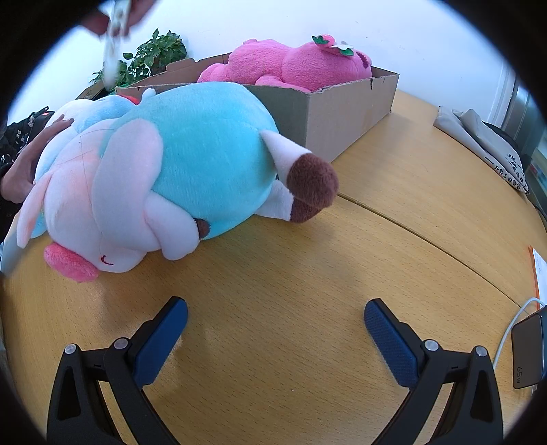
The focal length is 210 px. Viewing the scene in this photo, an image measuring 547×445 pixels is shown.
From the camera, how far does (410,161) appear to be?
0.681 ft

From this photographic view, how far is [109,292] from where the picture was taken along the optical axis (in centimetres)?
11.4

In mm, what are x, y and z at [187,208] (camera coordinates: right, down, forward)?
(-38, -12, 87)

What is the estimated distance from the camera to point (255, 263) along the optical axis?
0.130 metres

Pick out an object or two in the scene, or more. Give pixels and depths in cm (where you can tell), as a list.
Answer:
- orange paper (538, 270)
- cardboard box (328, 120): 13.7 cm
- pink plush (301, 65)
- grey bag (479, 140)

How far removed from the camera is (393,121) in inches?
11.49

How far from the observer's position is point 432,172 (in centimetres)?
19.8

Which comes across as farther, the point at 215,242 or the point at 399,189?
the point at 399,189

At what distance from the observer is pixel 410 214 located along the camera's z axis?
154 mm

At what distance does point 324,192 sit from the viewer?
0.091m

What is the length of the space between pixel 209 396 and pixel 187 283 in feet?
0.227

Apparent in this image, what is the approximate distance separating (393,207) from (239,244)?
130 millimetres

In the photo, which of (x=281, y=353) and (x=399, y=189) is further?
(x=399, y=189)

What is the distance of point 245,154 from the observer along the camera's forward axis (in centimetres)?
8.6

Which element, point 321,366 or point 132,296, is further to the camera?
point 132,296

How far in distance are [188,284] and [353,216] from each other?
0.125m

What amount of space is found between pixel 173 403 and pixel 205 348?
0.040 meters

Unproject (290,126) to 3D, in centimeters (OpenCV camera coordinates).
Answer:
(1.0, -7.3, 12.6)
